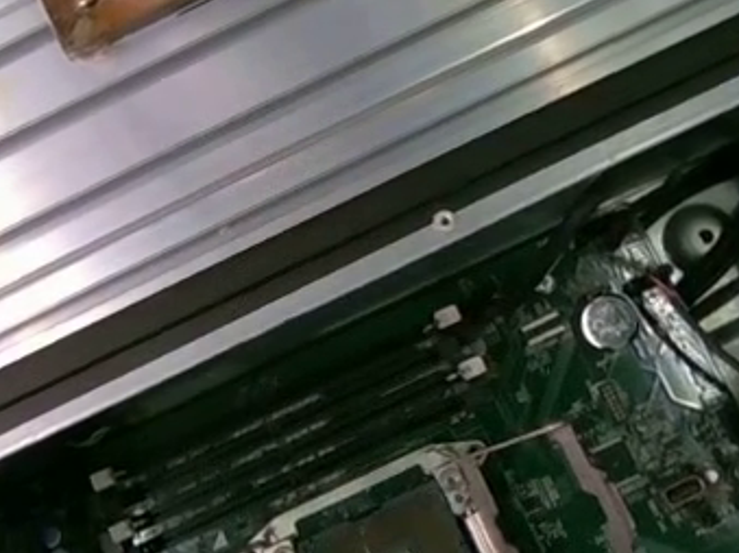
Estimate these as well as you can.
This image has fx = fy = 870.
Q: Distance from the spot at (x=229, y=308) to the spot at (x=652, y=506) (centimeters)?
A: About 20.5 cm apart.
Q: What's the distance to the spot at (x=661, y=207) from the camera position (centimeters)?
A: 35.3 cm from the camera.
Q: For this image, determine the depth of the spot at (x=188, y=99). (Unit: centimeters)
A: Estimated at 37.2 cm.
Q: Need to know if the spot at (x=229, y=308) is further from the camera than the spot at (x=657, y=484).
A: No.
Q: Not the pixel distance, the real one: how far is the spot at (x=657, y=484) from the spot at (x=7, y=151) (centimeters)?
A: roughly 29.8 cm
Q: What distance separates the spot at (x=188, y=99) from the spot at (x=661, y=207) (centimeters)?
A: Approximately 20.2 cm.
